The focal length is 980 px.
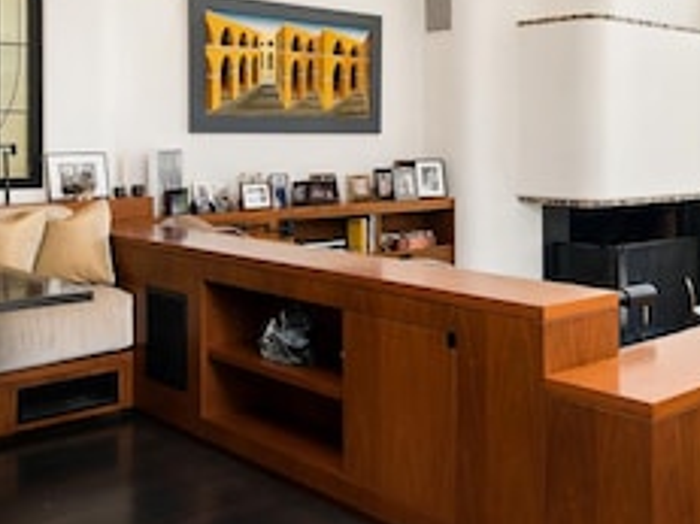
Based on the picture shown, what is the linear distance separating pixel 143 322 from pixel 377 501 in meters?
1.84

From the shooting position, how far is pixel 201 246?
165 inches

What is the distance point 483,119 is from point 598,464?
173 inches

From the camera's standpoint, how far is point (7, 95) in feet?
16.5

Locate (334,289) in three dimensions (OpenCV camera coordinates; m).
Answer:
(-0.04, 0.09, 3.29)

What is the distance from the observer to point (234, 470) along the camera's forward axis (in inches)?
150

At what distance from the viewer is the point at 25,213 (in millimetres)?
4669

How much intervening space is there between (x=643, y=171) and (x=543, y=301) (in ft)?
14.1

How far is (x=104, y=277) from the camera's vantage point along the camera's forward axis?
476cm

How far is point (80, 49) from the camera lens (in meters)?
5.16

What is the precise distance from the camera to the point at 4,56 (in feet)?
16.5

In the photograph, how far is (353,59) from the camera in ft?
20.8

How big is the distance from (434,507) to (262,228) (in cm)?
311

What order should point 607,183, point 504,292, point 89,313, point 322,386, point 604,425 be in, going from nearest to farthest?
1. point 604,425
2. point 504,292
3. point 322,386
4. point 89,313
5. point 607,183

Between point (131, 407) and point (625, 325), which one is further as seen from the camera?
point (625, 325)

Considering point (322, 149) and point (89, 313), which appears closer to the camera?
point (89, 313)

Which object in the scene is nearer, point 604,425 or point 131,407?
point 604,425

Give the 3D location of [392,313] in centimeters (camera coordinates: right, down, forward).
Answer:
(14, 15, 301)

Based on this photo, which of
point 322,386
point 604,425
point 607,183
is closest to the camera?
point 604,425

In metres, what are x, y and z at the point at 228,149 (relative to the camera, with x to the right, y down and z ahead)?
(-0.68, -0.67, 5.89)

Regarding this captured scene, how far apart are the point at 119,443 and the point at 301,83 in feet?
8.89

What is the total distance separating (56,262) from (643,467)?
3.21 metres

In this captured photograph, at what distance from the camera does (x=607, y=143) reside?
20.3 ft
